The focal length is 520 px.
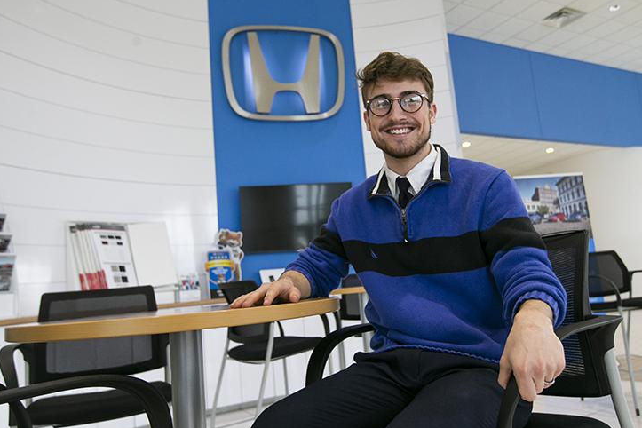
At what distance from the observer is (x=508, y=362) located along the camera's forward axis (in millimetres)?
908

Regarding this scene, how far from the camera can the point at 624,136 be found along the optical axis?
842 centimetres

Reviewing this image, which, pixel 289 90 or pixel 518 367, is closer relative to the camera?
pixel 518 367

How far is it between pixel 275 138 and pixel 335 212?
3142 millimetres

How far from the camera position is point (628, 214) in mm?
8858

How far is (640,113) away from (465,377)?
9.40 m

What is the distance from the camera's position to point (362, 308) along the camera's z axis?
2.88 m

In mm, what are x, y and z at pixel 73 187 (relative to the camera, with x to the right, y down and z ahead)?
(-1675, -178, 3544)

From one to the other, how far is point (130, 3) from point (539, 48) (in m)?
6.06

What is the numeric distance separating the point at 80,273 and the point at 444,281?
2855 mm

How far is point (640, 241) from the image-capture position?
8629 mm

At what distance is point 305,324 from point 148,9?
278 centimetres

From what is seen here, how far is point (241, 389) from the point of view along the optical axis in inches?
150

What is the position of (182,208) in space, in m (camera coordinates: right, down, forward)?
(-1.08, -0.05, 4.09)

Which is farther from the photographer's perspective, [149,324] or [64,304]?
[64,304]

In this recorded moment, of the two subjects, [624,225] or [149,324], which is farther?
[624,225]

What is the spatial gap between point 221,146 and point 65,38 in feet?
4.48

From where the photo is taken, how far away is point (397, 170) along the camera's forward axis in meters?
1.41

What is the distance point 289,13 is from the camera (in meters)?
4.71

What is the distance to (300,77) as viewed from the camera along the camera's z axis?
15.3 feet

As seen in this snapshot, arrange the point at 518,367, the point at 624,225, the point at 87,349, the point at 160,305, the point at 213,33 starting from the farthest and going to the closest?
the point at 624,225, the point at 213,33, the point at 160,305, the point at 87,349, the point at 518,367

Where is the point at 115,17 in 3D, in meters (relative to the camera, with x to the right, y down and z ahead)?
(-1.56, -1.49, 3.95)

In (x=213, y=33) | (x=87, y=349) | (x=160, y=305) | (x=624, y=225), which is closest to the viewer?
(x=87, y=349)
